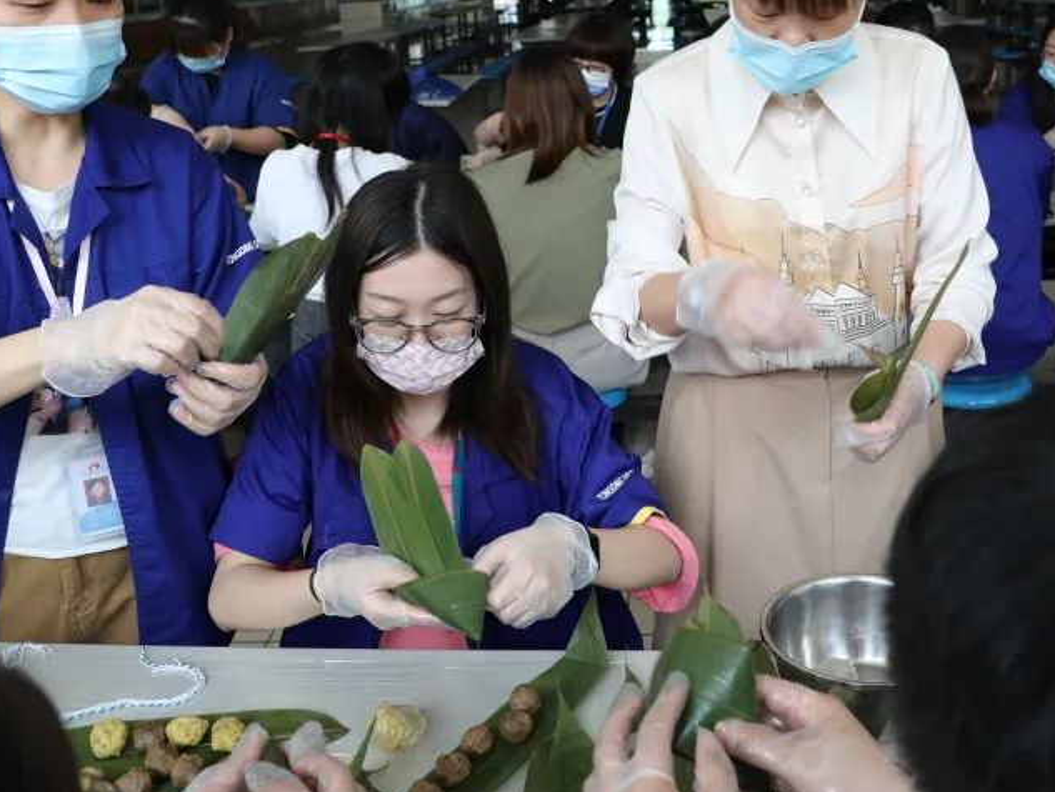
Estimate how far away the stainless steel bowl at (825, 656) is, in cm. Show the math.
Edge pixels: (874, 575), (874, 736)
True size ≈ 16.9 cm
Size in pixels = 736 - 575 = 161 px
Focal length ≈ 1180 px
Distance from the camera = focal length · true size / size in pixels = 1180 · 16.9 / 161 = 123.9 cm
